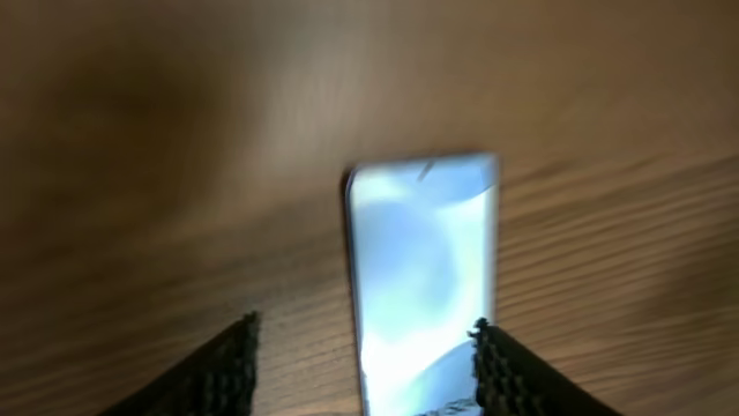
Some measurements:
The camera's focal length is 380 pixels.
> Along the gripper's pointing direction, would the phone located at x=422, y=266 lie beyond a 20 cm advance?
No
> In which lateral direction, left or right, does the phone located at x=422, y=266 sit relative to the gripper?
Right
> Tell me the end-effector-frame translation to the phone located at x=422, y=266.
2.6 cm to the right, 3.7 cm down, 8.7 cm forward
